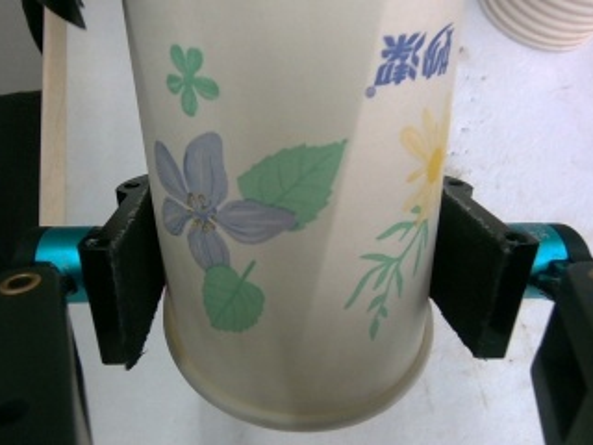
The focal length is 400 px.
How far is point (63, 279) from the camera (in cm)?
7.8
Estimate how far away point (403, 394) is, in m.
0.10
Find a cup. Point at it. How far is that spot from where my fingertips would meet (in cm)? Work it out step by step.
Where the fingertips would meet: pixel (288, 245), depth ≈ 11.2 cm
Cup: pixel (293, 88), depth ≈ 6.0 cm
Ahead = object depth − fingertip depth = 6.0 − 11.2 = -5.2 cm
Right of the fingertips ≈ -0.3 cm
Down from the fingertips ≈ -2.6 cm
Total distance = √(ahead² + right² + down²) = √((-5.2)² + (-0.3)² + (-2.6)²) = 5.8 cm
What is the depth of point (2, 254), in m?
0.28
